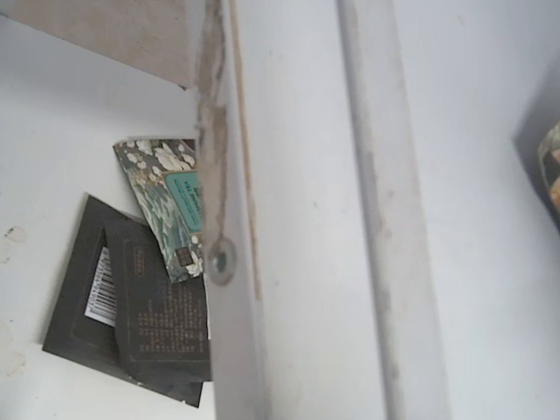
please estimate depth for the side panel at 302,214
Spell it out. nine centimetres
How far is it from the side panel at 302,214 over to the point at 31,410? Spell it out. seventeen centimetres
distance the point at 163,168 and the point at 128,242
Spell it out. five centimetres
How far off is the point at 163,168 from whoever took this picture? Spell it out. twenty-eight centimetres
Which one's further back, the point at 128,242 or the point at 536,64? the point at 128,242
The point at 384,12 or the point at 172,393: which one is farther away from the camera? the point at 172,393
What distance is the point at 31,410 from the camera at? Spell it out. twenty centimetres
